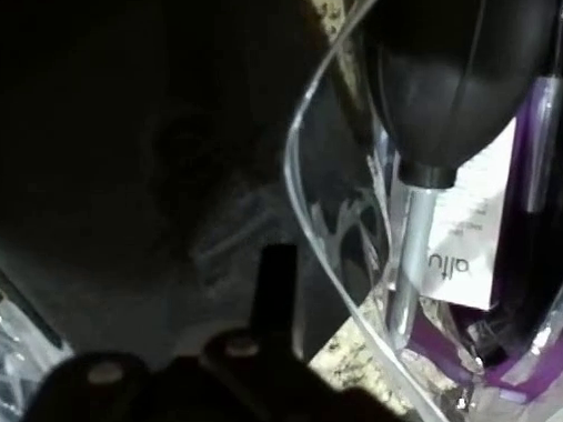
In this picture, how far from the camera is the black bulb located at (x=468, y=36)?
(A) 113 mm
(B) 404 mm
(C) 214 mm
C
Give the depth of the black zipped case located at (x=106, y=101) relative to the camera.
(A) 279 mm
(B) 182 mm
B
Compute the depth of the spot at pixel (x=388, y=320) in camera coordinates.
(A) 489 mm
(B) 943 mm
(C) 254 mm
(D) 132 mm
C
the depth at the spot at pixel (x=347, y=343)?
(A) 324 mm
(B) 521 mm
A
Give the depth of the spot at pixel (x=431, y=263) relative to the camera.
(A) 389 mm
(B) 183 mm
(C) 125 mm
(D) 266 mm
D
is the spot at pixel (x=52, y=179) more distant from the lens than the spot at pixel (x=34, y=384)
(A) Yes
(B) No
B
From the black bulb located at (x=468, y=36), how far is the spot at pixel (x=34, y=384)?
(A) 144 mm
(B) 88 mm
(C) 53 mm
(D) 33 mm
A
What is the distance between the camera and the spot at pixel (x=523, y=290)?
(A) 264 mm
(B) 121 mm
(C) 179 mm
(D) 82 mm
A
